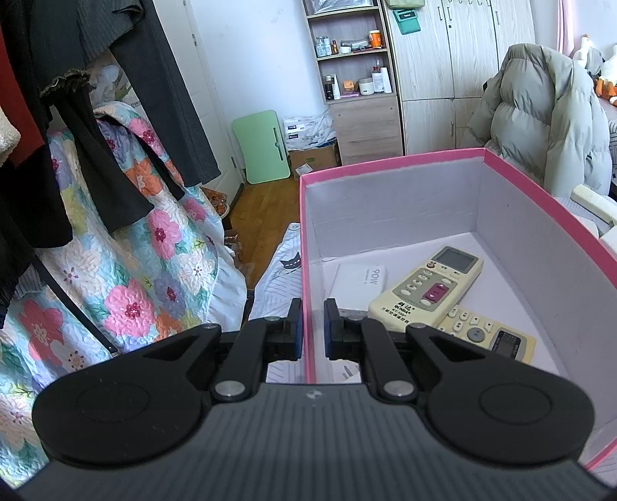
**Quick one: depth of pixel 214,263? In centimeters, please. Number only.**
101.3

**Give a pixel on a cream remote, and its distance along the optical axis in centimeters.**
428,287, 22.5 centimeters

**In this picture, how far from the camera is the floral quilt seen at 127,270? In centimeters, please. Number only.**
60.6

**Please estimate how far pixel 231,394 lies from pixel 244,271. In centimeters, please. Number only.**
147.9

